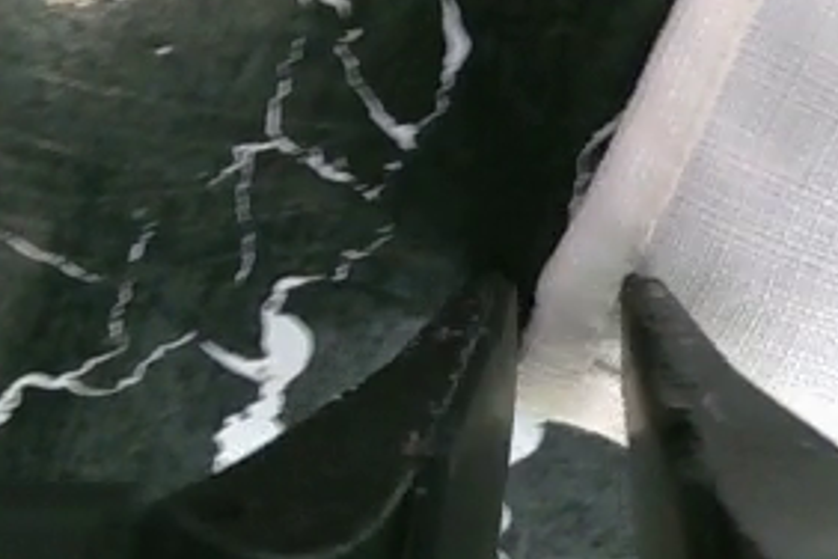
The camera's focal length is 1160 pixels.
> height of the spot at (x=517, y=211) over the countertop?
0.000 m
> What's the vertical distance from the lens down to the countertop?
0.133 m
